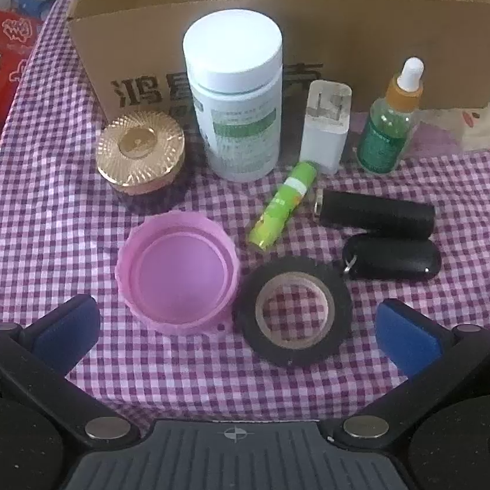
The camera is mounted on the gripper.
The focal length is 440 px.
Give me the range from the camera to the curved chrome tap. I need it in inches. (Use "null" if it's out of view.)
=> null
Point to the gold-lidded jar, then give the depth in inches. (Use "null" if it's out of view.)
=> 141,148, 11.1 inches
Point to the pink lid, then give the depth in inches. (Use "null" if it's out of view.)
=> 178,275, 11.2 inches
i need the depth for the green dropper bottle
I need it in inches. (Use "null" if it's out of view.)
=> 10.6 inches.
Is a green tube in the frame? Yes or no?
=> Yes.
